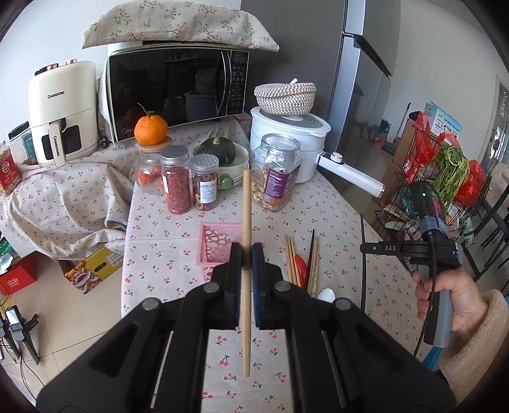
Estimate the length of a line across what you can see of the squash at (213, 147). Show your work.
Real size ≈ 9.4 cm
Opposite edges: (202, 142), (235, 157)
Size in the image = sqrt((235 - 202)^2 + (157 - 142)^2) = 36 px
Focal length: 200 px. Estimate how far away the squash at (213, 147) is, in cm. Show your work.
Distance from the camera = focal length * real size / size in the image = 200 * 9.4 / 36 = 52.2 cm
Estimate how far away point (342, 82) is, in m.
0.507
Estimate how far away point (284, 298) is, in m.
0.071
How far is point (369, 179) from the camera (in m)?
0.445
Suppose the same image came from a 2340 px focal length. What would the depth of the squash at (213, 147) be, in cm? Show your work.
Distance from the camera = focal length * real size / size in the image = 2340 * 9.4 / 36 = 611.0 cm
